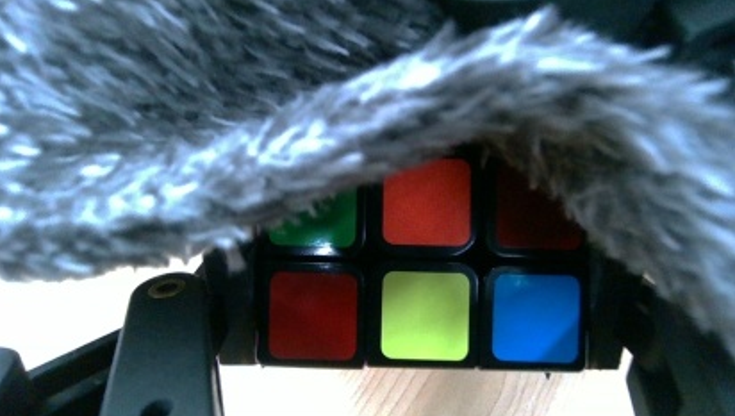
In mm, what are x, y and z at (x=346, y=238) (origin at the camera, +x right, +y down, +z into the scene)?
(-4, 6, 76)

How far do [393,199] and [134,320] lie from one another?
49 millimetres

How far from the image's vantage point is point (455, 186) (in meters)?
0.07

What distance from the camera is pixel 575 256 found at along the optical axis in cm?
7.2

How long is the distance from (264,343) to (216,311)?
0.039ft

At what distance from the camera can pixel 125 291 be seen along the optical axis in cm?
17.9

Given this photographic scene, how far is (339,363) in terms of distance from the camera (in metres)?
0.08

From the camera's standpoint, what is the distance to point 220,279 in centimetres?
7.4

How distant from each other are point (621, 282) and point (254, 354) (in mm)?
72

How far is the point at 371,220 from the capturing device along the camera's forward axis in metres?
0.07

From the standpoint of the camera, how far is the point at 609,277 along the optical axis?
7.1cm

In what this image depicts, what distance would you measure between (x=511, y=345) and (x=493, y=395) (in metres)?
0.07

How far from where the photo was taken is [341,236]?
76mm

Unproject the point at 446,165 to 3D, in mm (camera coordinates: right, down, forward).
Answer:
(15, -8, 74)

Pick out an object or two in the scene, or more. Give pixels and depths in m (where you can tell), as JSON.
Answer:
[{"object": "colour-tiled puzzle cube", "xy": [427, 300], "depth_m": 0.074}, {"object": "cloth", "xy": [254, 127]}]
